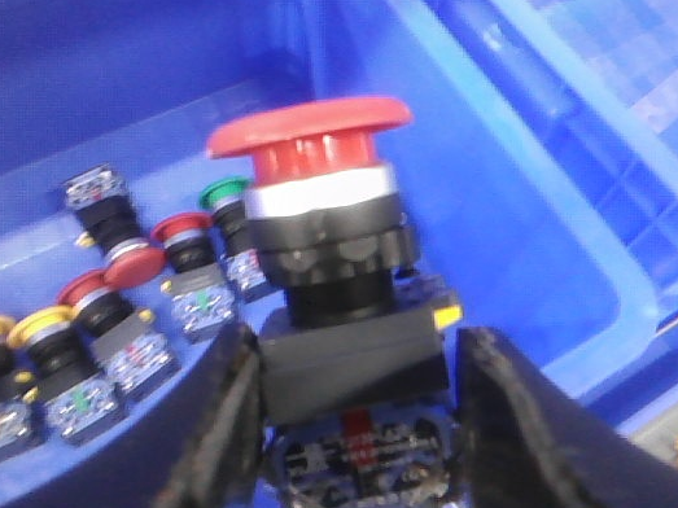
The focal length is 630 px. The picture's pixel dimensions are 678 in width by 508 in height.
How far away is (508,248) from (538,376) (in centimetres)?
23.4

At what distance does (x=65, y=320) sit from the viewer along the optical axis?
0.39 metres

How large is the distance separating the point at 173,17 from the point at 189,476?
1.254 feet

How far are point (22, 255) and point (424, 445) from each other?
385 millimetres

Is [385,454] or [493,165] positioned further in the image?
[493,165]

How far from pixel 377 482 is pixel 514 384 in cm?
3.4

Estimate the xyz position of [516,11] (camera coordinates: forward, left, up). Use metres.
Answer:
(0.316, -0.090, 0.123)

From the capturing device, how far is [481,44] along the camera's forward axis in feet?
1.10

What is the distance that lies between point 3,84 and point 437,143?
0.844 ft

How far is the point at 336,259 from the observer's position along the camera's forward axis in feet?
0.34

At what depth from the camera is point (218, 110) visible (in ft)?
1.56

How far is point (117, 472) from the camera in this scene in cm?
7.1

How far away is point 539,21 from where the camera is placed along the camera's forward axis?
1.025ft

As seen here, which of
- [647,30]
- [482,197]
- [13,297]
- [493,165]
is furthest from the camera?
[647,30]

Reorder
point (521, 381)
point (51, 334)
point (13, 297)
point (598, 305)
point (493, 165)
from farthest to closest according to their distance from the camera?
point (13, 297) → point (51, 334) → point (493, 165) → point (598, 305) → point (521, 381)

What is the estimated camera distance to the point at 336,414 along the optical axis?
0.11 meters

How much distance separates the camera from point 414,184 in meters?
0.39

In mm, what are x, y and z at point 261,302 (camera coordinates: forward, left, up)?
(418, 51, -32)

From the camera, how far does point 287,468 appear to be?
0.11 metres

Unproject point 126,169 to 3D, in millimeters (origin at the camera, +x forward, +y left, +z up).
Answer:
(453, 150, 60)

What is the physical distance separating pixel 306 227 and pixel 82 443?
328 mm

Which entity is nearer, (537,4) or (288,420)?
(288,420)
